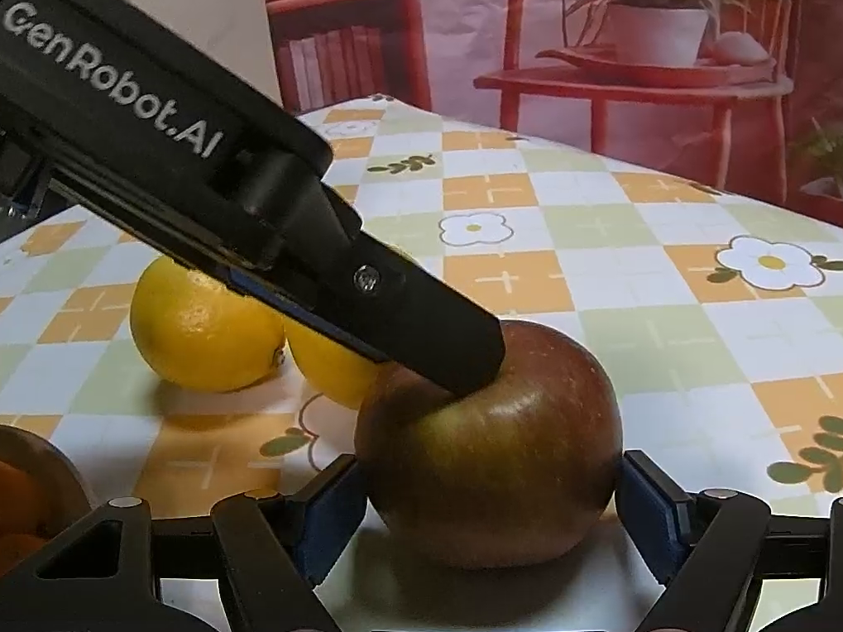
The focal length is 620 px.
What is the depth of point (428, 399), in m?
0.121
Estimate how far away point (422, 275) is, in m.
0.114
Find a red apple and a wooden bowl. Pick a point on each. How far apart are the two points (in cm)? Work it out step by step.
Red apple: at (501, 474), depth: about 11.6 cm
Wooden bowl: at (10, 444), depth: about 16.0 cm
Gap in the image plane: about 16.5 cm
Depth gap = 16.0 - 11.6 = 4.4 cm
Straight-line distance = sqrt(gap in the image plane^2 + depth gap^2) = sqrt(16.5^2 + 4.4^2) = 17.1 cm
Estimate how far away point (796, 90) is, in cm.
78.4
